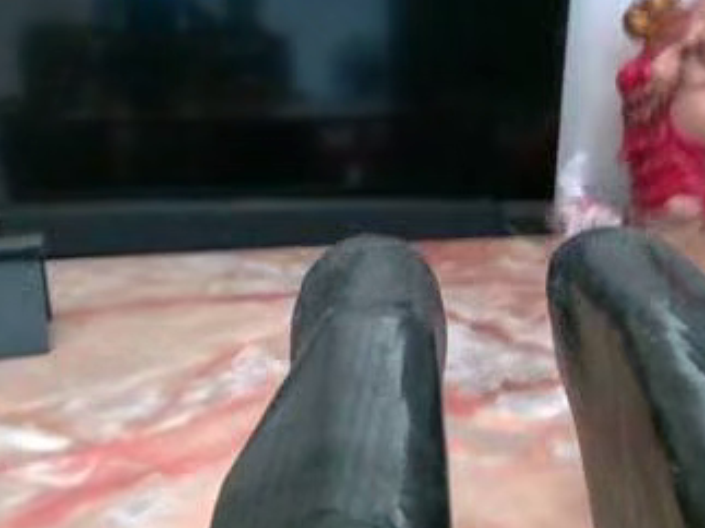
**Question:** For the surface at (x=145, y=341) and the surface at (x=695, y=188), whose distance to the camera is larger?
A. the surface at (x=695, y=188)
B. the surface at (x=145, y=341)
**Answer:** A

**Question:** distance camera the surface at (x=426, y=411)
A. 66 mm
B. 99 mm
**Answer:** A

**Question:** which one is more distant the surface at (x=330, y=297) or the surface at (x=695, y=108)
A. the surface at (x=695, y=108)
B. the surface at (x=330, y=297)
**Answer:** A

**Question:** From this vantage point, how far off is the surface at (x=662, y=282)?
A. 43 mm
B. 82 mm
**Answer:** B

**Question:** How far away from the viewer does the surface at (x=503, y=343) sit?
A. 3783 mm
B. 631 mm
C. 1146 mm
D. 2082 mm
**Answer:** B

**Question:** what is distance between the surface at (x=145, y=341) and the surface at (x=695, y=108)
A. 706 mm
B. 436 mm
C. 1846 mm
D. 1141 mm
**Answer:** D

